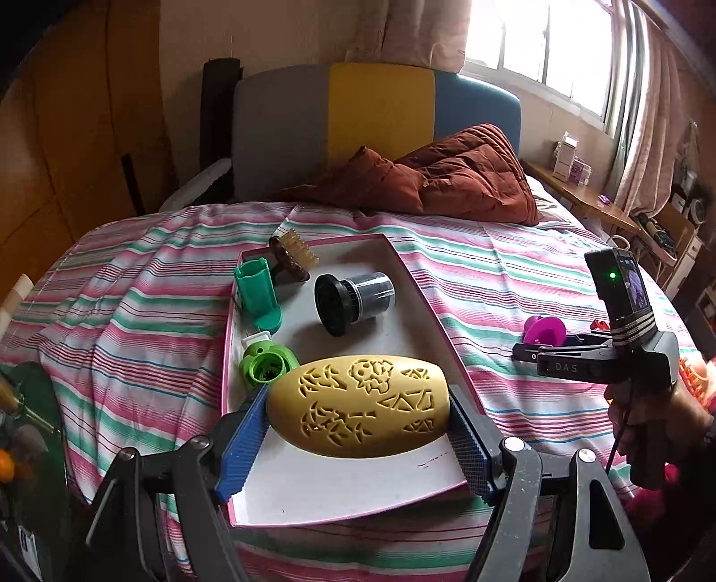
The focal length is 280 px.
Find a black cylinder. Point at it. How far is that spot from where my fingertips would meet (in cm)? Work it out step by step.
Where the fingertips would meet: at (355, 384), depth ≈ 13.1 cm
Black cylinder: at (354, 302), depth ≈ 24.0 cm
Forward = object depth − fingertip depth = 24.0 − 13.1 = 10.9 cm
Right of the fingertips ≈ -0.1 cm
Down from the fingertips ≈ -4.4 cm
Distance = √(forward² + right² + down²) = √(10.9² + (-0.1)² + (-4.4)²) = 11.8 cm
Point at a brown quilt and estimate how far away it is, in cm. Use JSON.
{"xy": [448, 184], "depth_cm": 44.1}
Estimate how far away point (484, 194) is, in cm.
44.3
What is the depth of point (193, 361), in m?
0.240
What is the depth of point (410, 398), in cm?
9.7
